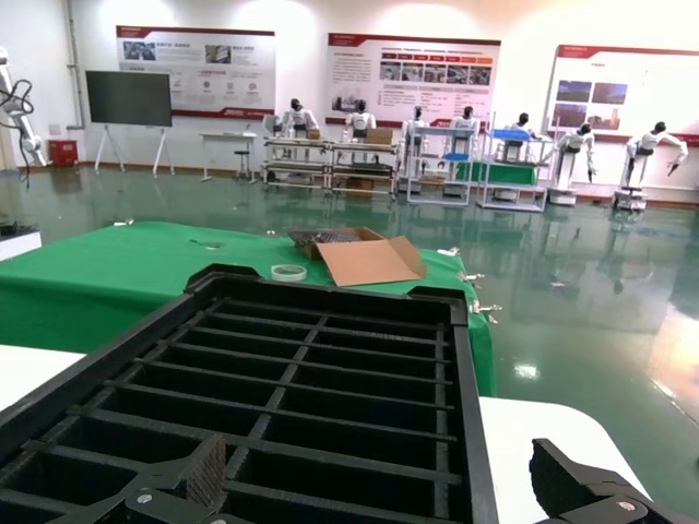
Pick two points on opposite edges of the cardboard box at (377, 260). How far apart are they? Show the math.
Physical size ≈ 24.6 cm
Edges: (326, 265), (421, 257)
Apparent size = √((421 − 326)² + (265 − 257)²) = 95 px
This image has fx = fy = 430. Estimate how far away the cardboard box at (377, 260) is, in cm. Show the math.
Distance from the camera = focal length × physical size / apparent size = 430 × 24.6 / 95 = 111.3 cm
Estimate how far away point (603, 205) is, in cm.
657.3
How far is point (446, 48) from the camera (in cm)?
605.2
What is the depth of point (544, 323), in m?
2.772
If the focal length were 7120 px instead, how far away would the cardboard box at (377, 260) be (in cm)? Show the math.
Distance from the camera = focal length × physical size / apparent size = 7120 × 24.6 / 95 = 1843.7 cm
